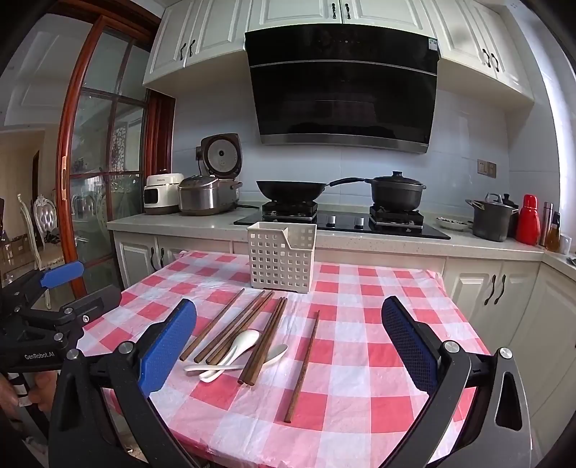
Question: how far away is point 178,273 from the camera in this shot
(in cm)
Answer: 58.5 centimetres

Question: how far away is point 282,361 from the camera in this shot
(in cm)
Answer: 29.6 centimetres

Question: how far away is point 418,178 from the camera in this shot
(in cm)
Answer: 108.8 centimetres

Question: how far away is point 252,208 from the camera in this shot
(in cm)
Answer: 123.9 centimetres

